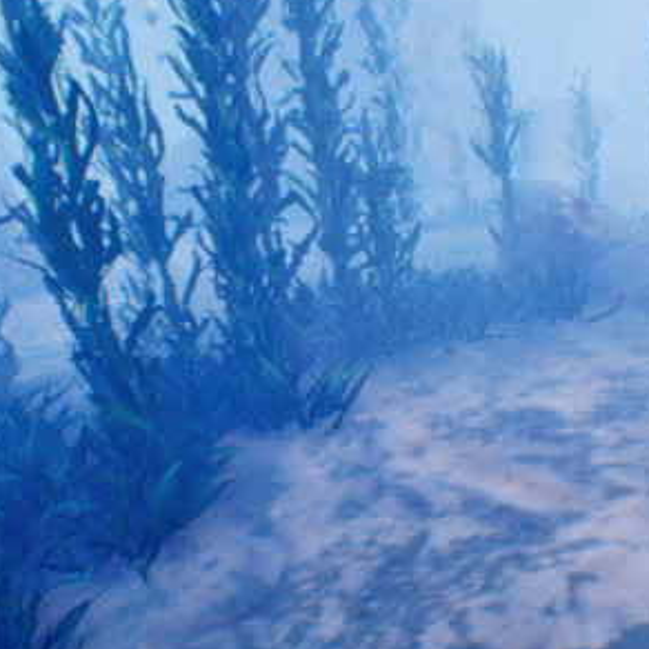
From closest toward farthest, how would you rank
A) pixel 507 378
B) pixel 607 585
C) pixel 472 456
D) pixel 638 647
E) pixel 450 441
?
pixel 638 647 < pixel 607 585 < pixel 472 456 < pixel 450 441 < pixel 507 378

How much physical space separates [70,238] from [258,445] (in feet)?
10.7

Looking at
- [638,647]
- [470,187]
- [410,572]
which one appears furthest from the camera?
[470,187]

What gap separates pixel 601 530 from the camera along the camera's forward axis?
432 centimetres

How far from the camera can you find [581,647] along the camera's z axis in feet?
11.2

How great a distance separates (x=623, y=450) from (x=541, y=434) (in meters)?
1.23

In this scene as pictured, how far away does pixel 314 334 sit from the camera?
12.1 m

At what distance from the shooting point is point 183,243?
24883 millimetres

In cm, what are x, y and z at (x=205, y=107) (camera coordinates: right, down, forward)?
(-123, -232, 765)

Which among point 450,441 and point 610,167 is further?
point 610,167

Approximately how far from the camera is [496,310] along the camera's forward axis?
37.1 feet

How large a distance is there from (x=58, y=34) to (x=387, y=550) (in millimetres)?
6215

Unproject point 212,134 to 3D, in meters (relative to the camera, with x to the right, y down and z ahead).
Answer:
(-1.17, -2.05, 7.70)

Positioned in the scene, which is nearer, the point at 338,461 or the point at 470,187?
the point at 338,461

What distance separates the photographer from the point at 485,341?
34.6 ft

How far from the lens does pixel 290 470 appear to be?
295 inches

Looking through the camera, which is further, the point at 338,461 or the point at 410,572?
the point at 338,461

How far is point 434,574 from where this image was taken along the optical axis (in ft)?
15.5

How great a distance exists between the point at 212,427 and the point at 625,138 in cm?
4282

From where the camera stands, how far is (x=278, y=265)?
10.0m

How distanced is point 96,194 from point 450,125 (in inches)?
929

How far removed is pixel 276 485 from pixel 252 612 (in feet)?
6.75

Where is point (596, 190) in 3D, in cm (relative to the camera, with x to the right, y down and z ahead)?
(963, -473, 2414)
